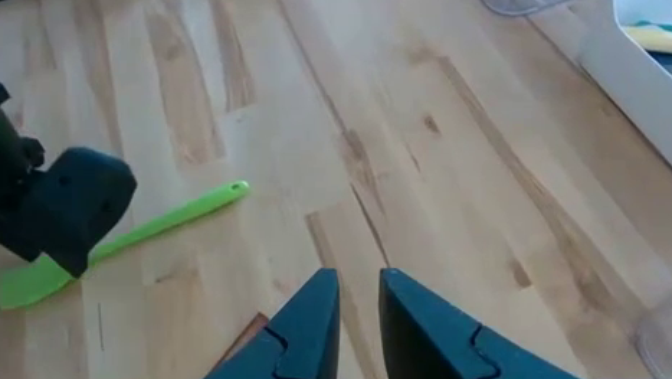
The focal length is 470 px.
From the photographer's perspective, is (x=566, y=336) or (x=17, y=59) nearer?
(x=566, y=336)

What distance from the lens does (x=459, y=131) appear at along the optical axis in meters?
0.396

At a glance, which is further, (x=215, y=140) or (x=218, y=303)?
(x=215, y=140)

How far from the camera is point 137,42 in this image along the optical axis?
1.606 feet

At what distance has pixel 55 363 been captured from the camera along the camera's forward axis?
0.316 m

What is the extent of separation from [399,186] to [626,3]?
0.247 metres

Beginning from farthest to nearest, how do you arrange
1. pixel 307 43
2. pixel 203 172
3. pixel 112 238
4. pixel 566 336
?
pixel 307 43
pixel 203 172
pixel 112 238
pixel 566 336

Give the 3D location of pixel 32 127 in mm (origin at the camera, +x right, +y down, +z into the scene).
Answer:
(-288, -59, 438)

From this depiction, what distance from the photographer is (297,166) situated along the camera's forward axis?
0.391 metres

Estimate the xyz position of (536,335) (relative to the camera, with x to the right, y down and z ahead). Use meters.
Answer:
(0.130, 0.095, 0.305)

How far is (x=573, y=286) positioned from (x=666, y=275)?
63mm

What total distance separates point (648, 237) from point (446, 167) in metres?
0.149

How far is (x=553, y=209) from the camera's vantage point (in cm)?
35.2

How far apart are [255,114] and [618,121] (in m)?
0.304

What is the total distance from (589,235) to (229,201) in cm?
26.9

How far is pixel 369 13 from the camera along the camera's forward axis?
1.584 feet

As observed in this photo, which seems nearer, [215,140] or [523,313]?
[523,313]

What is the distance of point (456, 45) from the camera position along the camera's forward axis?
449 mm

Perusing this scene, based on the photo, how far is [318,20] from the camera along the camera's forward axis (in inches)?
19.05

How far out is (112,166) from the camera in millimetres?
286

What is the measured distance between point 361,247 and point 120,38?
1.155 feet

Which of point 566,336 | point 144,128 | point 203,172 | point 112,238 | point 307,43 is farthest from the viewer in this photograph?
point 307,43

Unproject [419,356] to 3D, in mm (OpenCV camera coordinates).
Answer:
(14, 28, 79)
